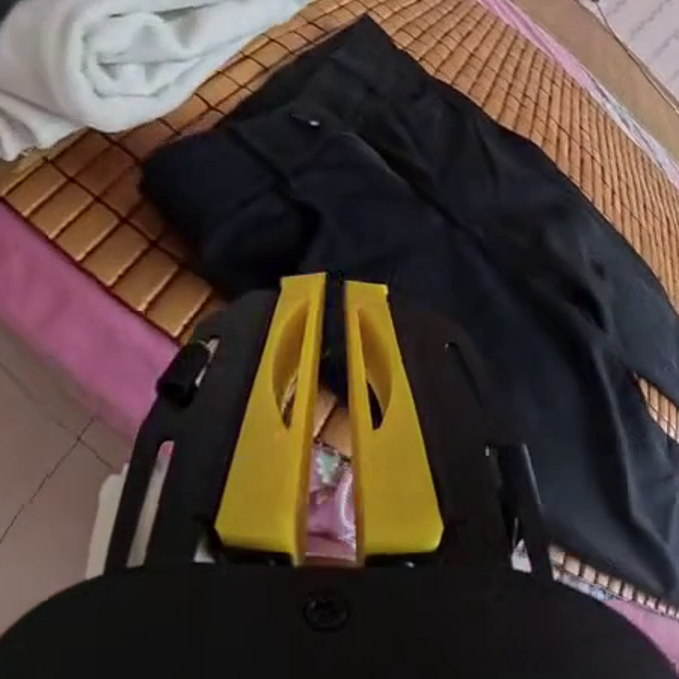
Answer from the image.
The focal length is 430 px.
Of the spot at [539, 224] and the spot at [9, 498], the one farther from the camera is the spot at [9, 498].
Along the camera's viewing axis, the spot at [171, 130] is 27.3 centimeters out.
The spot at [171, 130] lies at a distance from the spot at [539, 224] of about 32.6 centimeters.
Along the optical axis, the spot at [572, 47] is offset behind the spot at [132, 270] by 59.1 centimeters.
